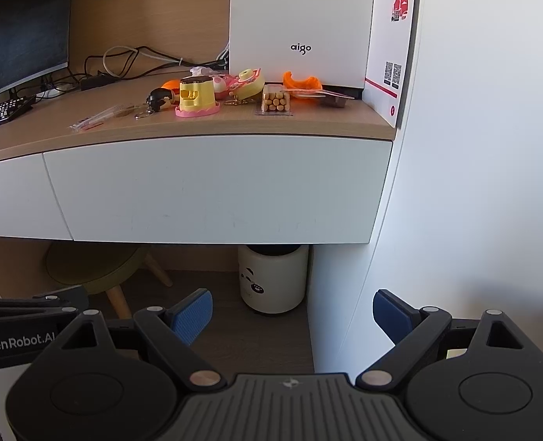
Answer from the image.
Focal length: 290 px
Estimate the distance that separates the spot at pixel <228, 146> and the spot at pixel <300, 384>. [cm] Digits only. 31.8
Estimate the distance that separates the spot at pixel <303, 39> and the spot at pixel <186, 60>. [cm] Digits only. 47.5
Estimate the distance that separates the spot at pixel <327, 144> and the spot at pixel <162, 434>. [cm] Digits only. 33.6
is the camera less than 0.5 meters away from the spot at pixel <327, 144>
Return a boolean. True
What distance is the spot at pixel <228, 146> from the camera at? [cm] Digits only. 34.1
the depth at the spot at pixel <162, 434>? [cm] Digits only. 3.8
